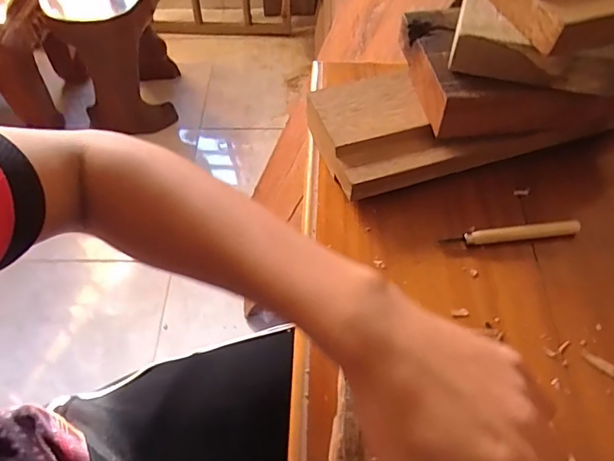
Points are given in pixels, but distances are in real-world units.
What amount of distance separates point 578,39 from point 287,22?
1.583 m

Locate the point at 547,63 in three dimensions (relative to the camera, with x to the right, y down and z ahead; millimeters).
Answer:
(200, -139, 398)

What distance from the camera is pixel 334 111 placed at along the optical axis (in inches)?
18.61

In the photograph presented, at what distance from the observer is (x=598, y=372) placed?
36.8 centimetres

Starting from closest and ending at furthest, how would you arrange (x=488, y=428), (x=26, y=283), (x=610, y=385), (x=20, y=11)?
(x=488, y=428) < (x=610, y=385) < (x=26, y=283) < (x=20, y=11)

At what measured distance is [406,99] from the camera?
48.1cm

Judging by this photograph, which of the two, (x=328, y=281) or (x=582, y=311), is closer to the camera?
(x=328, y=281)

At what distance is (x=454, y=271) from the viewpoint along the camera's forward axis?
0.417m

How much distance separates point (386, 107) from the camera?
474mm

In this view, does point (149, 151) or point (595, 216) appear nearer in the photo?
point (149, 151)

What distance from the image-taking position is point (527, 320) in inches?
15.38

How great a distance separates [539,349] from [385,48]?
0.479 m

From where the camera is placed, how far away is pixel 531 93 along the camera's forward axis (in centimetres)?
41.7

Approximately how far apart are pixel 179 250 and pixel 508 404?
21.5 centimetres

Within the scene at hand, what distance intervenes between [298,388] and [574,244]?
280mm

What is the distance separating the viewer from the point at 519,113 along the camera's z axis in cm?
43.1

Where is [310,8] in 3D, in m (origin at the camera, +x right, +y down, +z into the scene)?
(0.014, -0.827, 1.788)

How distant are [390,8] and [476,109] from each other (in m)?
0.340

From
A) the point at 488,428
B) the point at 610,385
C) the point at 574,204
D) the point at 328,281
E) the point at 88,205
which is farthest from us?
the point at 574,204

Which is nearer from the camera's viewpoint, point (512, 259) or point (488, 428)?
point (488, 428)

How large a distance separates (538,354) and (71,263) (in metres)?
1.236

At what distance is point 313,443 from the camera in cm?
34.2

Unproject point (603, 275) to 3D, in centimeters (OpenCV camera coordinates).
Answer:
(25.7, 3.9, 41.6)
